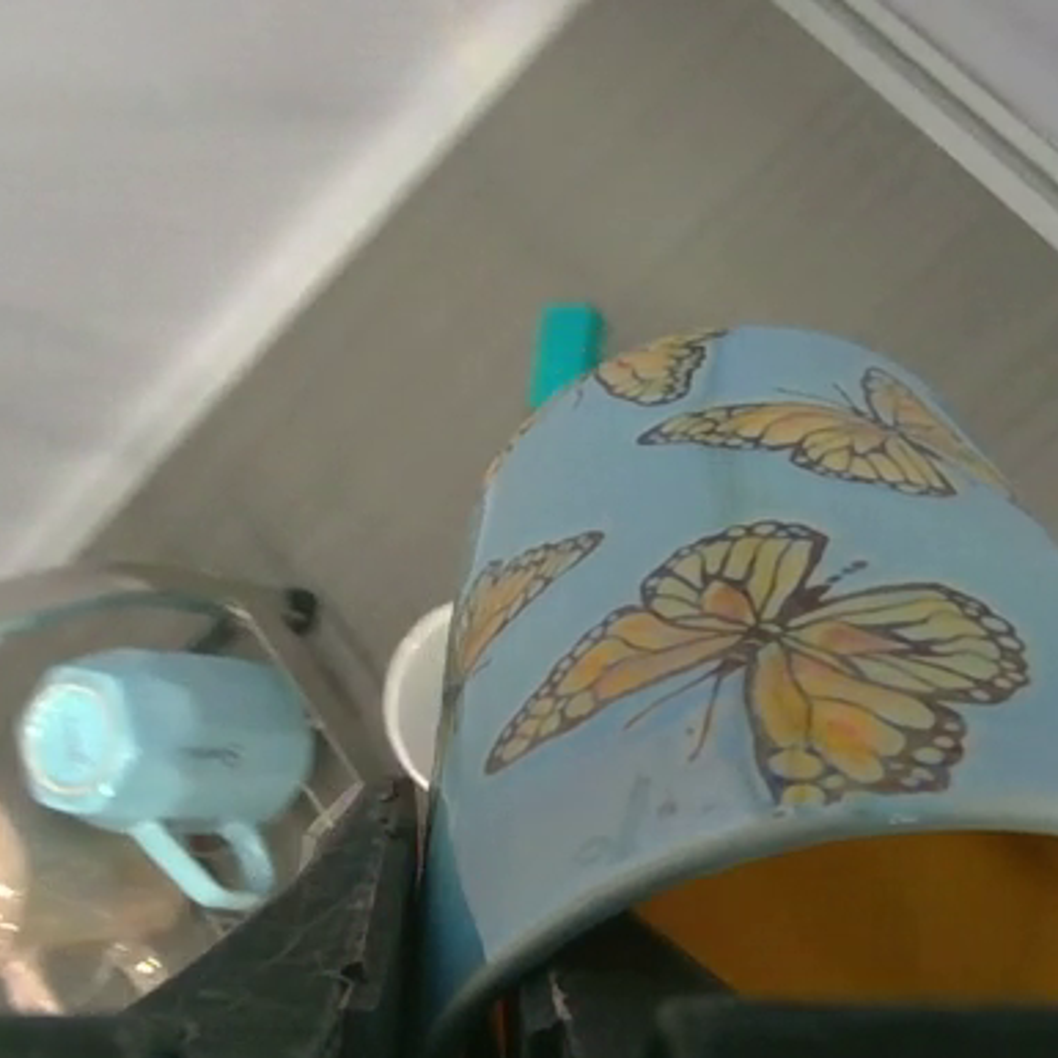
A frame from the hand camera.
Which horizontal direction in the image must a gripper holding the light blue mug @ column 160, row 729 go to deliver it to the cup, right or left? Right
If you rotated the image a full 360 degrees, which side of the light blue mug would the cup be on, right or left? Right
